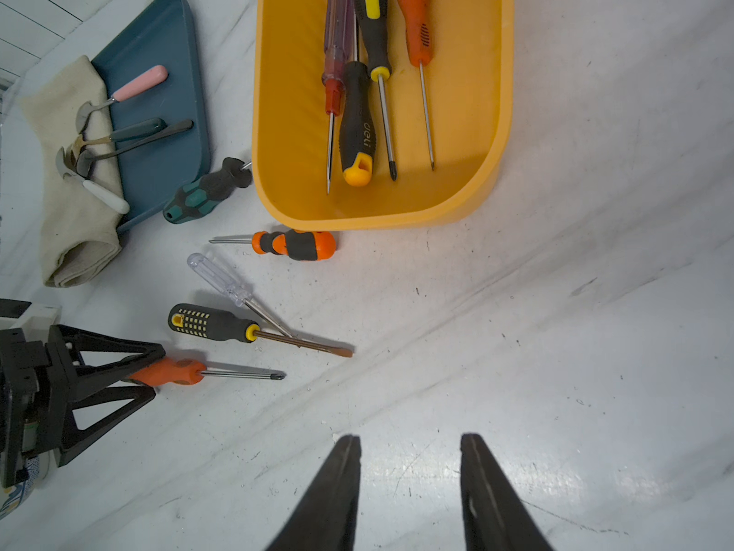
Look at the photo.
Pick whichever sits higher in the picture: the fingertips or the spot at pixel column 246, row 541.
the fingertips
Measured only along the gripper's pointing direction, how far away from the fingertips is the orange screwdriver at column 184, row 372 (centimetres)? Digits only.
15.8
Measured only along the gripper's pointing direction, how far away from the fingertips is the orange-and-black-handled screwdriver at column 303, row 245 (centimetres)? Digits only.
15.9
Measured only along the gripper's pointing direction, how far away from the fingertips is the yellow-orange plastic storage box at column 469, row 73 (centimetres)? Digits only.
19.0
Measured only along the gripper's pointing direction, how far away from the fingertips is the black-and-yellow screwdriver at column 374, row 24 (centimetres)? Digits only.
21.5
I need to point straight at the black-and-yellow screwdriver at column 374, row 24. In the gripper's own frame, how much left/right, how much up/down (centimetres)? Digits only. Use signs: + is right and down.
[-2.8, -14.1]
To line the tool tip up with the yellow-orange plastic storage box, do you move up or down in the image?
up
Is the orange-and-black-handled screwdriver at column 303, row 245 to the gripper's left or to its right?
left
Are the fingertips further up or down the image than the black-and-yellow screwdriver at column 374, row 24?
down
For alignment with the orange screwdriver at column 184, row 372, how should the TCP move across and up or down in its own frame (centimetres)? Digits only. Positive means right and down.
[-21.4, 11.8]
